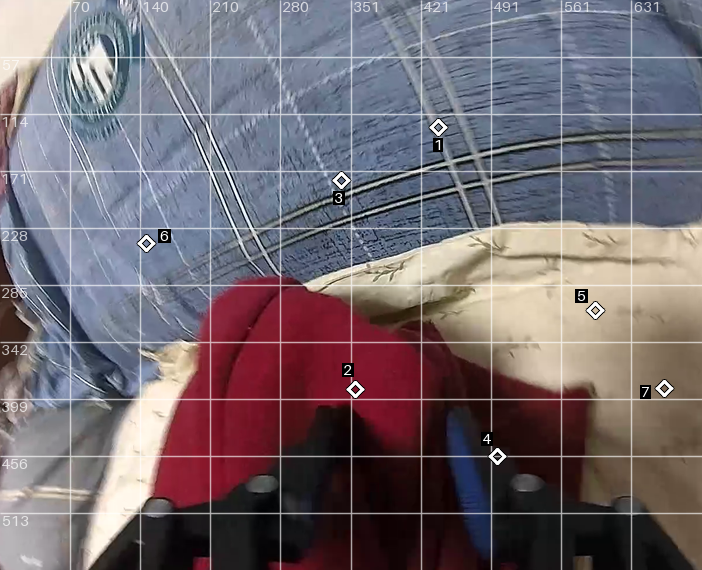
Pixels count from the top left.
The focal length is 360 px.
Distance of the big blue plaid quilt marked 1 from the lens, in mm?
about 167 millimeters

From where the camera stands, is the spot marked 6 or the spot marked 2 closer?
the spot marked 2

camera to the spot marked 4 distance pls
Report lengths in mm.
about 79 millimeters

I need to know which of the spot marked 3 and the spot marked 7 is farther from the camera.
the spot marked 3

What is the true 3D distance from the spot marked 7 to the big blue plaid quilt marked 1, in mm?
about 164 millimeters

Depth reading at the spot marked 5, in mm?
about 150 millimeters

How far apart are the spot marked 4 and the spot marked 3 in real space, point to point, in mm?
about 167 millimeters

